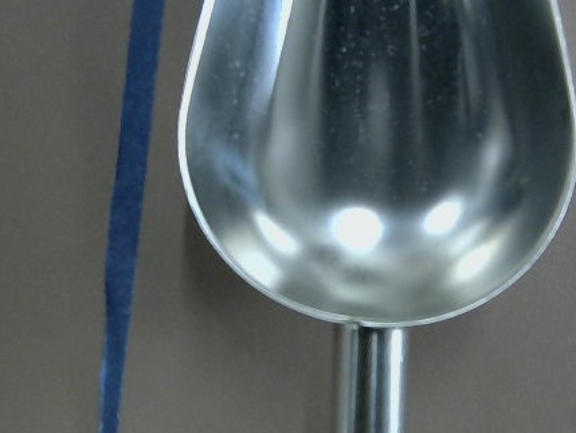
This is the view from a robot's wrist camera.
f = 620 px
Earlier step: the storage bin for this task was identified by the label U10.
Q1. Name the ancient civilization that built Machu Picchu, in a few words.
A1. The Inca civilization

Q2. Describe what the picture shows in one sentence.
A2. A shiny metal scoop with a cylindrical handle lies on a grey-brown surface beside a narrow blue strip.

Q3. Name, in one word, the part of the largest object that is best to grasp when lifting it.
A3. Handle

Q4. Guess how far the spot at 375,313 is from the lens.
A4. 165 mm

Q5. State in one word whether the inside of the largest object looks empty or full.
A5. Empty

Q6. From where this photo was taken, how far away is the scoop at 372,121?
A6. 178 mm

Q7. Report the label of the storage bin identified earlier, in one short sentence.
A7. The storage bin's label was U10.

